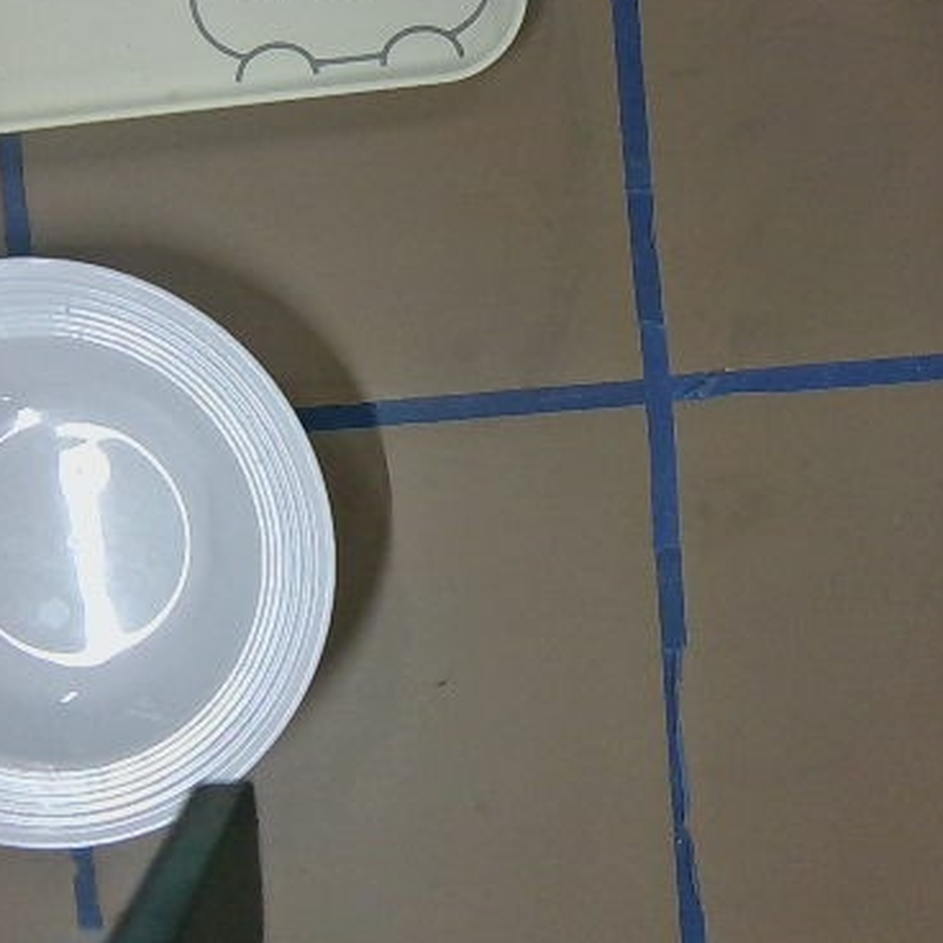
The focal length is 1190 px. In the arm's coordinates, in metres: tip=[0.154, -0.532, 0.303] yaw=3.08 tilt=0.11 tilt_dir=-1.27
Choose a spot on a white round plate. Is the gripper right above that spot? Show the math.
White round plate: pixel (44, 518)
Where the gripper would land: (592, 513)
Error right in the image ≈ -0.218 m
Error up in the image ≈ 0.002 m
Image right, in the arm's axes = (cos(yaw), sin(yaw)) = (cos(3.08), sin(3.08)) = (-0.998, 0.062)
Image up, in the arm's axes = (-sin(yaw), cos(yaw)) = (-0.062, -0.998)
Move = error right · image right + error up · image up = -0.218 · (-0.998, 0.062) + 0.002 · (-0.062, -0.998) = (0.217, -0.016) m
New position = tip + move = (0.154, -0.532) + (0.217, -0.016) = (0.371, -0.548) m
Length of the move = √(0.217² + (-0.016)²) = 0.218 m
Lined up (within 0.02 m)? 0.218 ≥ 0.02, so no
